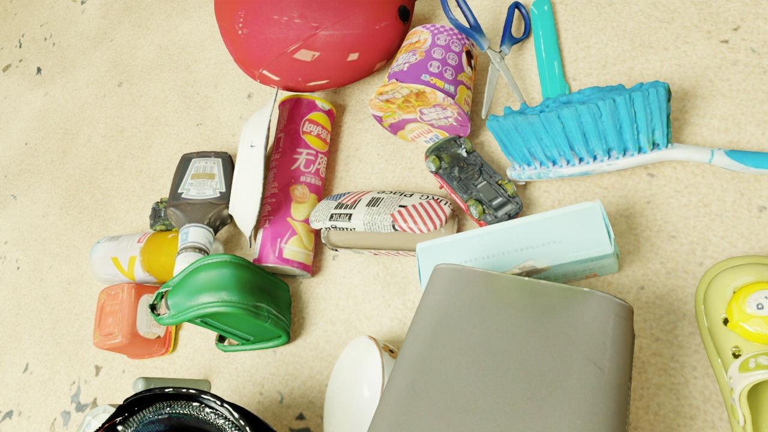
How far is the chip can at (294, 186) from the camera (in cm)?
65.4
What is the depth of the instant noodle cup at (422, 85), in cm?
60.0
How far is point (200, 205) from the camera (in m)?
0.651
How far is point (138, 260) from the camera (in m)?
0.681
